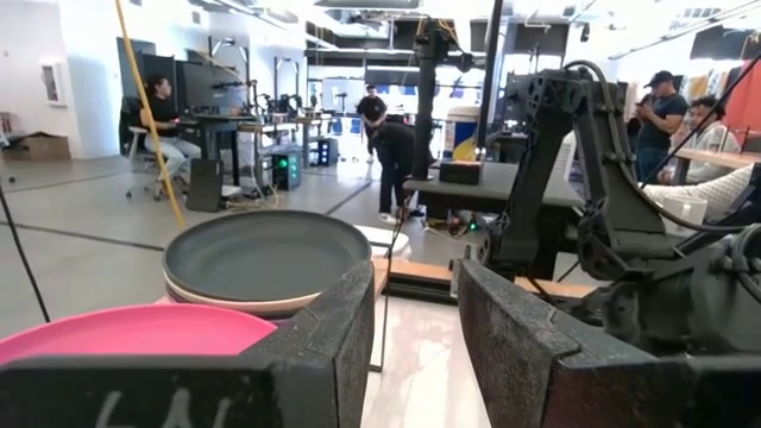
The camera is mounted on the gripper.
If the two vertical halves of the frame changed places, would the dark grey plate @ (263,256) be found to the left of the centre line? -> no
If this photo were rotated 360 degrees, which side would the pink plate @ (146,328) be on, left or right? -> left
